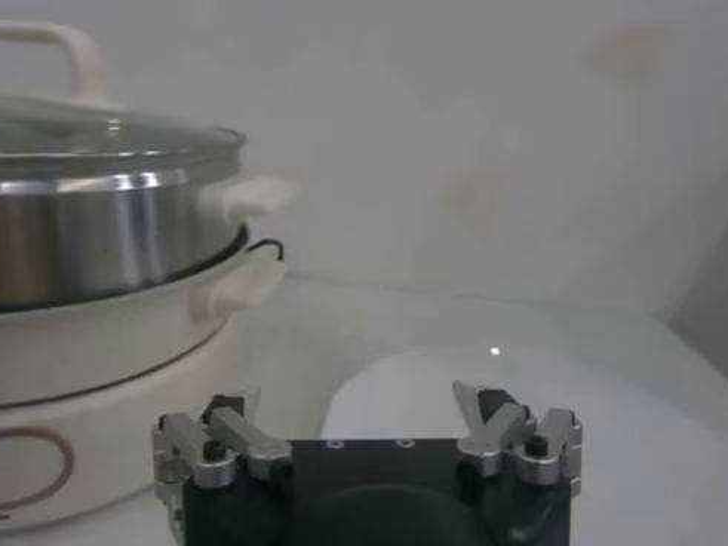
The plate @ [430, 379] is how far from the steamer @ [36, 223]? Roughly is fine. 337 millimetres.
Camera distance of the steamer @ [36, 223]? Roughly is fine. 216 millimetres.
is pixel [684, 245] more distant from the lens than the plate @ [430, 379] Yes.
